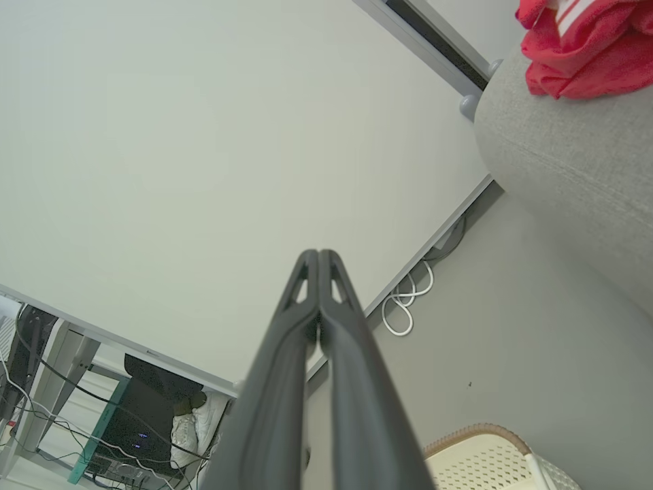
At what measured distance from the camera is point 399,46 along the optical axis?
61.4cm

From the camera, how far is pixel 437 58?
2.073 ft

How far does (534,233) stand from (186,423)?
1736 mm

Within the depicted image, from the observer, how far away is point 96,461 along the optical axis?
4.868ft

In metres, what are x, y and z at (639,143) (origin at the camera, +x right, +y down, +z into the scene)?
(0.197, -0.064, 0.203)

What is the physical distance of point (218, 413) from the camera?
1.684 m

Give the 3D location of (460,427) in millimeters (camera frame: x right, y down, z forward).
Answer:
(241, 329, 596)

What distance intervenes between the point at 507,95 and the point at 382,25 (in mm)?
348

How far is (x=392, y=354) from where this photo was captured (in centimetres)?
85.0

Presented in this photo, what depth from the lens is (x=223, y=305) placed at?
865 millimetres

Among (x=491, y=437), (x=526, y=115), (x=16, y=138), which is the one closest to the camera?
(x=526, y=115)

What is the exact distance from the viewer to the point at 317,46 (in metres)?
0.603

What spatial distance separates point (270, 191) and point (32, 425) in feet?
4.101

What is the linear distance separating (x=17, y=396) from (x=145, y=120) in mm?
1040

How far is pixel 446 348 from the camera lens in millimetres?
715

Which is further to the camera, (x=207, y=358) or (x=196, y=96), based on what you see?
(x=207, y=358)

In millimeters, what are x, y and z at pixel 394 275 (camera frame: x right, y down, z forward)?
(173, 78, 859)

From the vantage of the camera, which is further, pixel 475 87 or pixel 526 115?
pixel 475 87

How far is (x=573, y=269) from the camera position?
22.17 inches

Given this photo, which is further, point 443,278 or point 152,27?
point 443,278

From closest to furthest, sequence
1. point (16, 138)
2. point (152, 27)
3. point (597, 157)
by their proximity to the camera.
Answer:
point (597, 157) < point (152, 27) < point (16, 138)

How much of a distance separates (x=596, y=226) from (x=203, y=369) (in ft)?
3.274

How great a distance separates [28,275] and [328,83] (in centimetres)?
84.0
